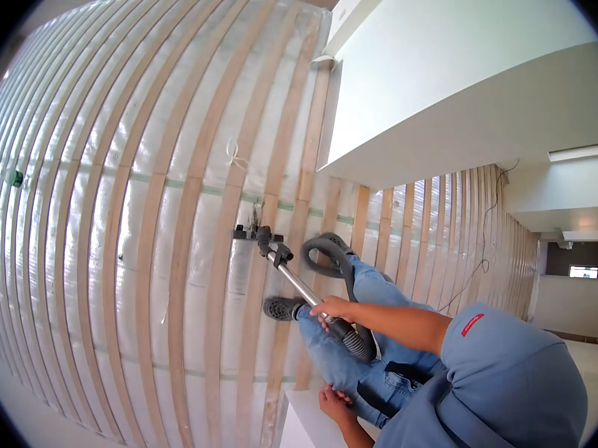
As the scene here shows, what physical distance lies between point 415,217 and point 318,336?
108.6cm

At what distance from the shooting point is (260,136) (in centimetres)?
117.1

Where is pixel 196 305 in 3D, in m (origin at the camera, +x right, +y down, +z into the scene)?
(-0.515, 0.405, 1.014)

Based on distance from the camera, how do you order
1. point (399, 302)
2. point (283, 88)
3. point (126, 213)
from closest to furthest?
1. point (399, 302)
2. point (126, 213)
3. point (283, 88)

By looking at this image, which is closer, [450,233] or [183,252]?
[183,252]

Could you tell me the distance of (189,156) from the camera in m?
1.041

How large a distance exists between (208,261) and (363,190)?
3.151 ft

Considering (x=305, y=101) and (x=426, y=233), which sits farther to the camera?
(x=426, y=233)

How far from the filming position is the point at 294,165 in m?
1.208

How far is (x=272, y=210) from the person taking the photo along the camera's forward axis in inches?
45.38

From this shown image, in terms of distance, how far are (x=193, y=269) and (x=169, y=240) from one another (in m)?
0.187

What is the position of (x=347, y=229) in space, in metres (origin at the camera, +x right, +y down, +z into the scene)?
(0.280, 0.031, 1.301)

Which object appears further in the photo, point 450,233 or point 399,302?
point 450,233

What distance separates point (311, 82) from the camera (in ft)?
4.094

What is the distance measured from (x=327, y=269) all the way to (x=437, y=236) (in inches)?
37.30

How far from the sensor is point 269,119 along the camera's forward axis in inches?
46.84

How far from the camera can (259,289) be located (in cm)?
112.1

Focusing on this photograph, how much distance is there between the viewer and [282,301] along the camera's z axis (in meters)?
1.102

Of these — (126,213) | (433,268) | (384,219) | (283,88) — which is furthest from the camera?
(433,268)

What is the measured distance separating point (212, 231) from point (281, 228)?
0.344 metres

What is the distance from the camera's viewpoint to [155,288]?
0.945 metres

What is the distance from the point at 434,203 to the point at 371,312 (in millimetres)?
1377

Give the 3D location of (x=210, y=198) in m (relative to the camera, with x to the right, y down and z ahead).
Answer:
(-0.433, -0.128, 1.065)
